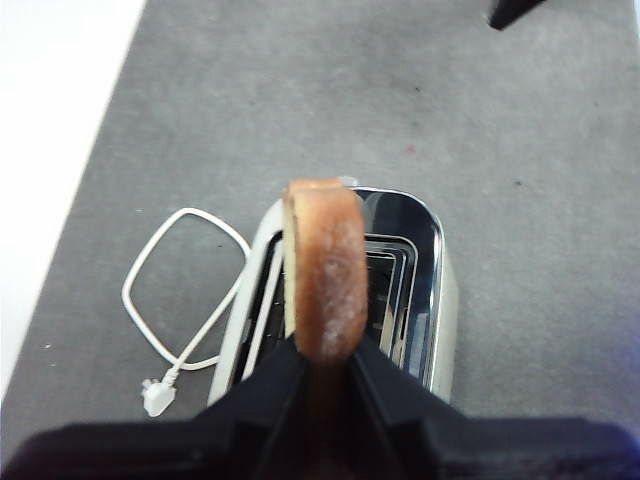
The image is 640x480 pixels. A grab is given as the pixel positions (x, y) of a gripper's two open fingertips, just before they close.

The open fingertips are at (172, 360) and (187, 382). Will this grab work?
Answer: Yes

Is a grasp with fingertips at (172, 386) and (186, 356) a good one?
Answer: No

